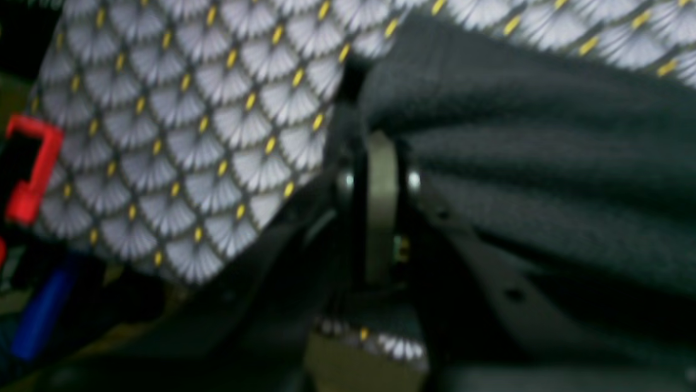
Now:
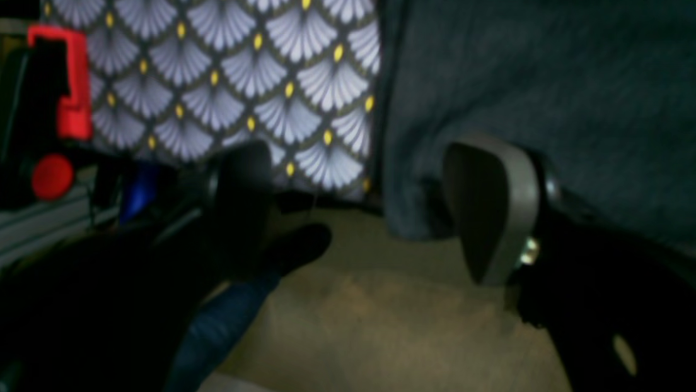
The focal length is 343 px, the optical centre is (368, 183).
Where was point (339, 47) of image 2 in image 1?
[290, 184]
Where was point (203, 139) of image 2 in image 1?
[148, 241]
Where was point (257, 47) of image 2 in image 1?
[221, 172]
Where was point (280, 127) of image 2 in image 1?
[224, 242]
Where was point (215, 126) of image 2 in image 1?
[164, 230]
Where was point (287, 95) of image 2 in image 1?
[238, 216]
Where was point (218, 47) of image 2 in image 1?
[186, 165]
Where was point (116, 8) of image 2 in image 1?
[103, 115]
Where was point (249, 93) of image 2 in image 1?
[204, 208]
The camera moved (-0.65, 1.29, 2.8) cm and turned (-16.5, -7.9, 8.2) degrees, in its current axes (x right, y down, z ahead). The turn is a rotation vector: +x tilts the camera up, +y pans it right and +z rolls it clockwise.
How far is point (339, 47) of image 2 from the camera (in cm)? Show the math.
Match in image 1: (290, 184)
Lens distortion: small
With the camera's turn undone = (290, 184) rotated by (16.5, 7.9, -8.2) degrees = (330, 92)
Shift in y = 92 − 47 = 45 px
Pixels from centre = 92 − 183 = -91 px
Depth = (focal length × move down − pixels from centre × move ahead) ÷ shift = (343 × 1.29 − (-91) × 2.8) ÷ 45 = (442.47 − (-254.8)) ÷ 45 = 697.27 ÷ 45 = 15.5 cm
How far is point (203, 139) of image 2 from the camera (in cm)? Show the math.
Match in image 1: (148, 241)
Lens distortion: small
With the camera's turn undone = (148, 241) rotated by (16.5, 7.9, -8.2) degrees = (215, 166)
Shift in y = 166 − 139 = 27 px
Pixels from centre = 166 − 183 = -17 px
Depth = (focal length × move down − pixels from centre × move ahead) ÷ shift = (343 × 1.29 − (-17) × 2.8) ÷ 27 = (442.47 − (-47.6)) ÷ 27 = 490.07 ÷ 27 = 18.2 cm
